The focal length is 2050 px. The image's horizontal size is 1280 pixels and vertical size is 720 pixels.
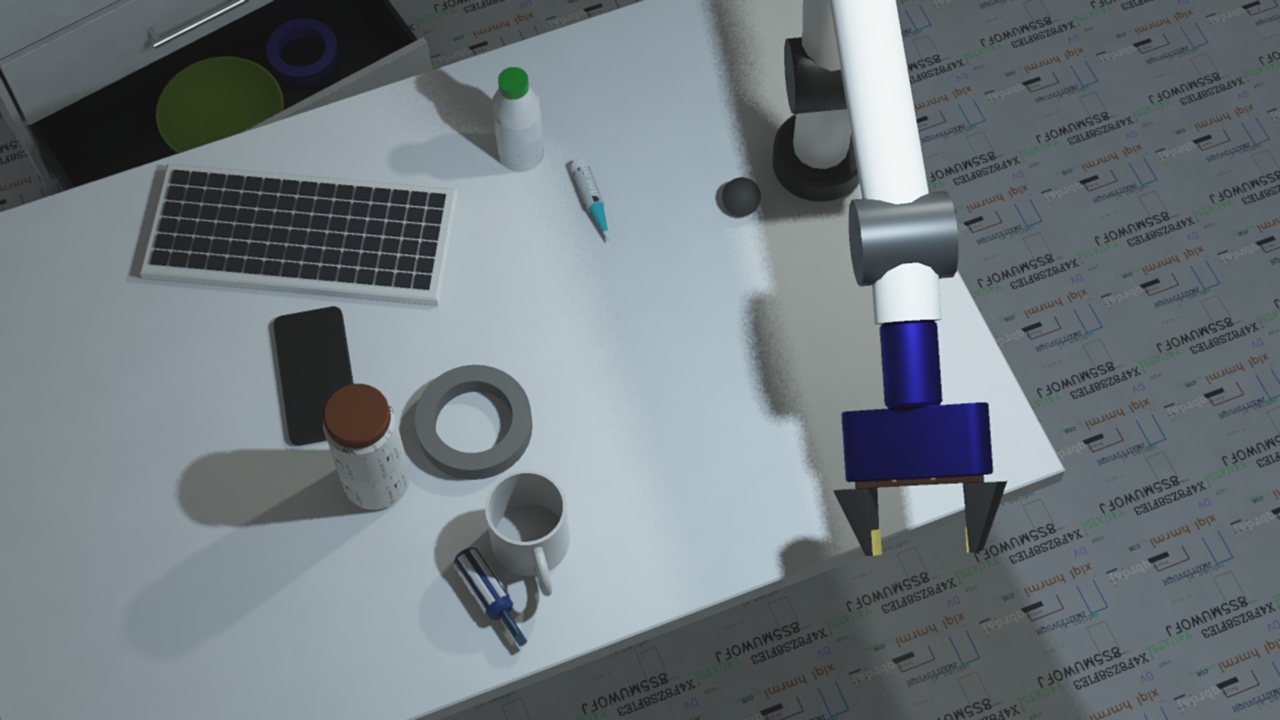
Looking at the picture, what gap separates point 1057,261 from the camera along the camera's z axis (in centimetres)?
310.0

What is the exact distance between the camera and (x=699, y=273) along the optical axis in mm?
2058

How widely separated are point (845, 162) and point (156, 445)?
2.418 feet

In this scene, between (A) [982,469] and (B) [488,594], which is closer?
(A) [982,469]

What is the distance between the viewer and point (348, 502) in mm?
1948

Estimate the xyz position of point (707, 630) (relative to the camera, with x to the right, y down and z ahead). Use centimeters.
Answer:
(9.3, 37.5, 284.0)

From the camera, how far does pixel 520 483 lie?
189.5 cm

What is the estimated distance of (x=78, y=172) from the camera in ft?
10.400

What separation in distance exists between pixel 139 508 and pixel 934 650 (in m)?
1.270

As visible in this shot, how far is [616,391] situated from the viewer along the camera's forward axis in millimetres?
1999

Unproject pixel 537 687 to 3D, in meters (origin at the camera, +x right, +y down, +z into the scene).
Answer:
(-0.140, 0.448, 2.806)

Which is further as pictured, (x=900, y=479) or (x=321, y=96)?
(x=321, y=96)

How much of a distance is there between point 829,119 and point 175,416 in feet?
2.288

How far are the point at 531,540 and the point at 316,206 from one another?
42.4cm

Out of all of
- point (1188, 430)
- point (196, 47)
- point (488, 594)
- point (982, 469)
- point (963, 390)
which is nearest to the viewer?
point (982, 469)

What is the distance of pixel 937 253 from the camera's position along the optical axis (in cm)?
168.8

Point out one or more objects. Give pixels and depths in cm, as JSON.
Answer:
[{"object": "phone", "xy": [311, 368], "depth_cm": 200.4}, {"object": "marker", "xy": [590, 193], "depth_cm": 207.9}]

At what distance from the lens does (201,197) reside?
2084 millimetres
